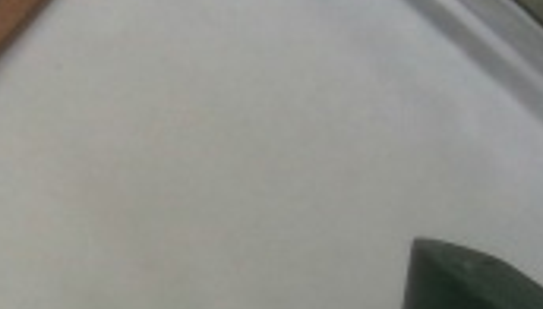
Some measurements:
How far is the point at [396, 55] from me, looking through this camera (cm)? 22.4 cm.
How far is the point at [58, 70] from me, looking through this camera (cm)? 20.5 cm.
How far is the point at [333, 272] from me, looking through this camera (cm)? 19.3 cm.
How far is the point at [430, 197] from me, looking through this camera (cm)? 20.7 cm.
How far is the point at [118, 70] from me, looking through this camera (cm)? 20.8 cm.
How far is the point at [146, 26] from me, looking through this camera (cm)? 21.5 cm.
